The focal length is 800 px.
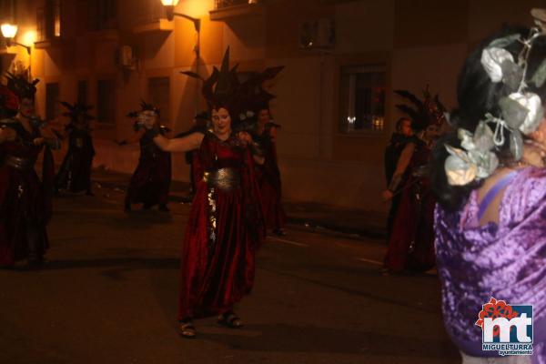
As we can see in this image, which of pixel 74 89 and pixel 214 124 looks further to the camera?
pixel 74 89

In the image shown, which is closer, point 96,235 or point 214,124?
point 214,124

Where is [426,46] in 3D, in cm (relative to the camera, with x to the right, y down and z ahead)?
(294, -259, 1527)

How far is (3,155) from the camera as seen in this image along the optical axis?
8914 mm

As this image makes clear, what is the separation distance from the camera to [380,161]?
16312mm

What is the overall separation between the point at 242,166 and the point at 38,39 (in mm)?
28488

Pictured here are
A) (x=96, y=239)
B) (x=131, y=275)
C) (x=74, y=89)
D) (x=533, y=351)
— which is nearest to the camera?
(x=533, y=351)

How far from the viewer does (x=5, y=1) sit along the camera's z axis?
35.4 meters

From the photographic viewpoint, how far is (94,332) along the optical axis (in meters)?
6.45

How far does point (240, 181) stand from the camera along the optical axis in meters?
6.63

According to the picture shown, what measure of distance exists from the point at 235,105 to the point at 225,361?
2.15 meters

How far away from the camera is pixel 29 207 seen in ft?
29.8

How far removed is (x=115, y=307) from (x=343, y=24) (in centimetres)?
1126

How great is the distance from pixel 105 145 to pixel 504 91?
25.6 m

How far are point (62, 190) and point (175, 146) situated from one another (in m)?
12.6

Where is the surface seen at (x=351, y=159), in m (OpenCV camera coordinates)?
(1.69, -0.48, 17.09)

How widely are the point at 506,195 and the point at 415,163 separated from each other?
6537 mm

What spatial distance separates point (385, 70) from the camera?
1633 cm

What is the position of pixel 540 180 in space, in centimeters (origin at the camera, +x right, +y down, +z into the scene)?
(83, 0, 248)

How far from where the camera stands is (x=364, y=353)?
600 centimetres

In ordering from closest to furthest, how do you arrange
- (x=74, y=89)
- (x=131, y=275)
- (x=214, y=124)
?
(x=214, y=124) < (x=131, y=275) < (x=74, y=89)

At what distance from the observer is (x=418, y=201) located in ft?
29.7
